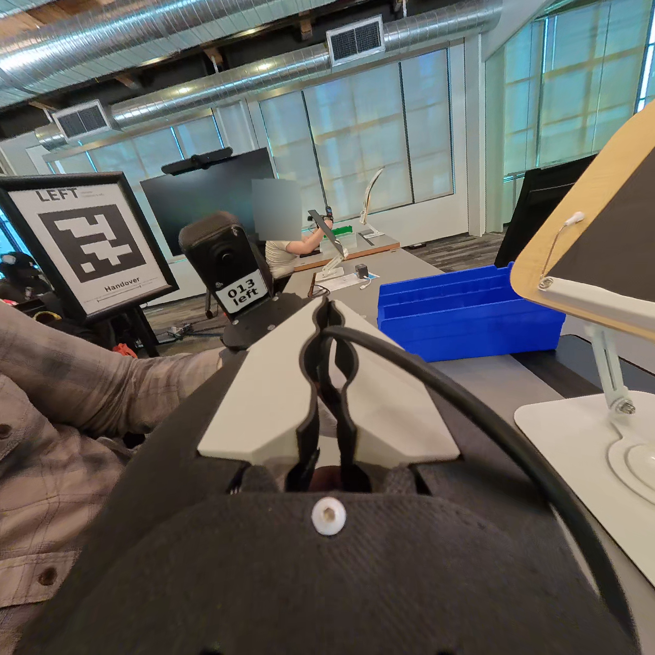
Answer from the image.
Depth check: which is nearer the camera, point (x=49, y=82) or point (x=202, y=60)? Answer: Point (x=49, y=82).
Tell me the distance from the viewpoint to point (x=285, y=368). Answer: 9 centimeters.
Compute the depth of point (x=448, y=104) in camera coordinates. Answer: 439 centimeters.
